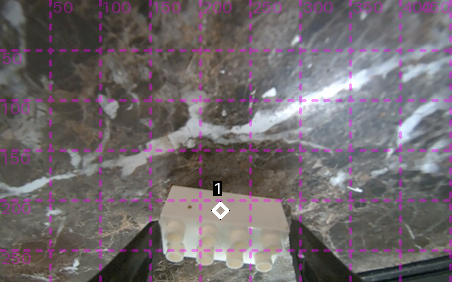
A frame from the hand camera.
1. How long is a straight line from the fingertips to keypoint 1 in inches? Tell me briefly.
Keypoint 1 lies roughly 0.8 in from the fingertips.
